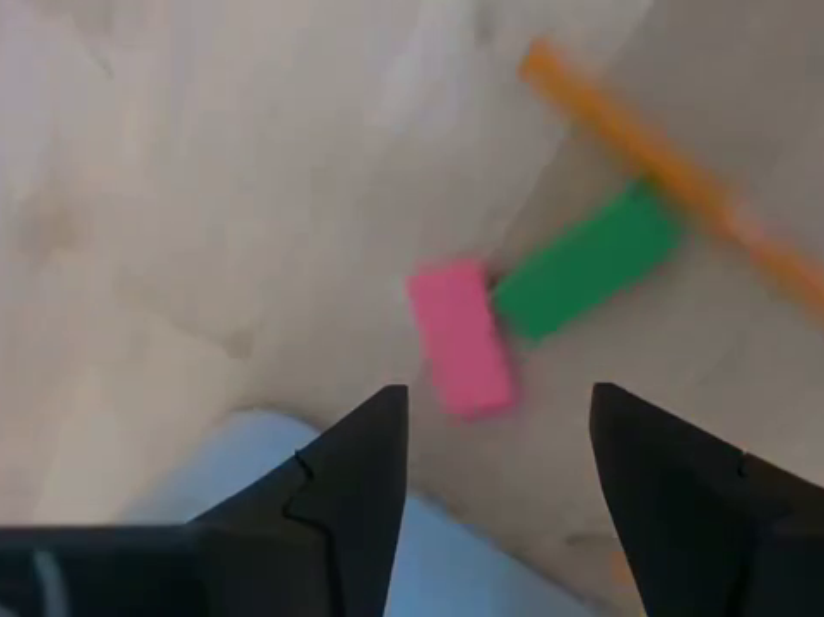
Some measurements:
1. On the horizontal interval spanning the centers of the green eraser at (597,259) and the red eraser at (449,290), which end, left or right, is the green eraser at (597,259) at?
right
2. After turning the image a quarter turn clockwise, would the red eraser at (449,290) sit above or below the green eraser at (597,259)?
above
